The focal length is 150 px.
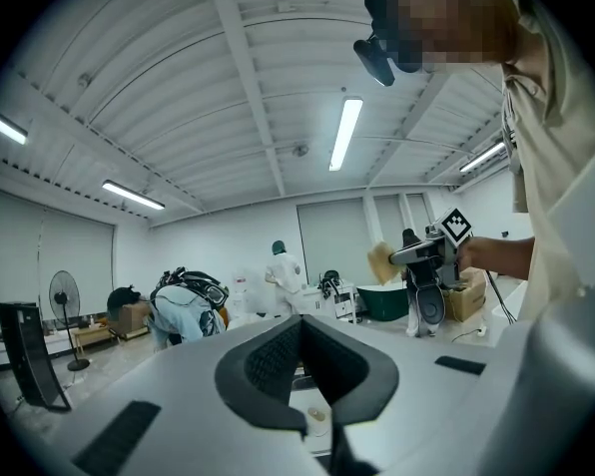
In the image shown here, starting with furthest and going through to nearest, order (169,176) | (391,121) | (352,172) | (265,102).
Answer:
(352,172), (169,176), (391,121), (265,102)

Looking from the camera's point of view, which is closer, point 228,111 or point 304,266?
point 228,111

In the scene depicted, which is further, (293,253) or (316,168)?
(293,253)

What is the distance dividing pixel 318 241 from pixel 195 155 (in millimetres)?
2726

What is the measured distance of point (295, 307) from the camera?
2.13 metres

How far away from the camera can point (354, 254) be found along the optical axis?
3.17 metres

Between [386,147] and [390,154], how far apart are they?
0.15 m

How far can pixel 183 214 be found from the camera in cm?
313.5

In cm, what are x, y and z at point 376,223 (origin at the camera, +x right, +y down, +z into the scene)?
(176.6, -33.9, 311.9)

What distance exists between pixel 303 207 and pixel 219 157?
2001 millimetres

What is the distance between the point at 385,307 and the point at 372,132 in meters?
2.78

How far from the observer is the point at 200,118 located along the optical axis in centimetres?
122.5

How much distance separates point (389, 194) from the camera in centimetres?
331.5

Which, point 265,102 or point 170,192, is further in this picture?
point 170,192

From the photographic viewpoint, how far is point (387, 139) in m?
1.68

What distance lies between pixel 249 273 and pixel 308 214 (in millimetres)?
1819

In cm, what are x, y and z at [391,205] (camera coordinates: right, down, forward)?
(237.6, -84.2, 339.7)

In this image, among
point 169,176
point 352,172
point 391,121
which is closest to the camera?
point 391,121

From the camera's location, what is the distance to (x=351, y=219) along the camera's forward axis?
3308 millimetres

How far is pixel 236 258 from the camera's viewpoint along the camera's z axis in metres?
3.11

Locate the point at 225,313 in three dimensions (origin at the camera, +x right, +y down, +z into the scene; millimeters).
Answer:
(-1551, 1619, 2842)

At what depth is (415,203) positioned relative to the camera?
3.36 metres

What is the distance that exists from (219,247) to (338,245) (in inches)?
104.63
